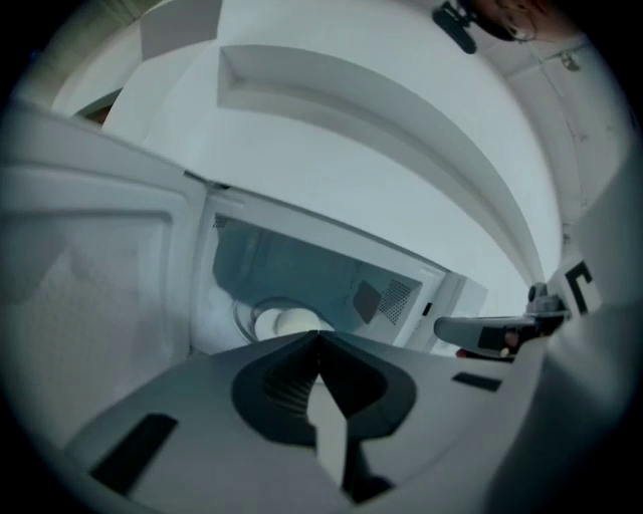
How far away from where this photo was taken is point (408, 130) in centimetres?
41.7

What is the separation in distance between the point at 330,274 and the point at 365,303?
0.134 meters

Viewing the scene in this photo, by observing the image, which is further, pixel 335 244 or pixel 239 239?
pixel 239 239

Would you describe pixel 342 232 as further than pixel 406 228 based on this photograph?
No

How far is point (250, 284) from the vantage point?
1.183 feet

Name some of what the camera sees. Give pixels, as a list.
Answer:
- open door [90,291]

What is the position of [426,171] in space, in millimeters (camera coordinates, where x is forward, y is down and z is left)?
(461, -321, -395)

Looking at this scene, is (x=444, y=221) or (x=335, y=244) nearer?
(x=335, y=244)

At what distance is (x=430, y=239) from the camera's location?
0.505 metres

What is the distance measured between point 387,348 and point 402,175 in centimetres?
55.8

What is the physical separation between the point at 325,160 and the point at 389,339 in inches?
18.82

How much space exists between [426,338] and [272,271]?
36.6 centimetres

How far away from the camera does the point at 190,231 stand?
0.119 meters

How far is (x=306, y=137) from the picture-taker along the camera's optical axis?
1.291ft

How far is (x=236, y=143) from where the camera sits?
36.6 centimetres

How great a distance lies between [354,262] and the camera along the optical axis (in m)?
0.417

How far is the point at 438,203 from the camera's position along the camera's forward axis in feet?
1.599

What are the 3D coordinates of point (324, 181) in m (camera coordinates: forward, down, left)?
(0.424, -0.223, -0.007)
